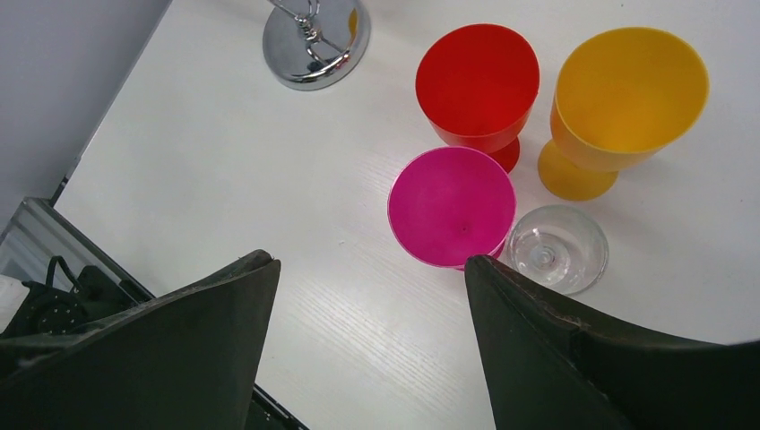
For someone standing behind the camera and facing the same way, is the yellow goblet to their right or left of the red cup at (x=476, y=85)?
Right
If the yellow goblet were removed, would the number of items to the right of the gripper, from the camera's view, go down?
Yes
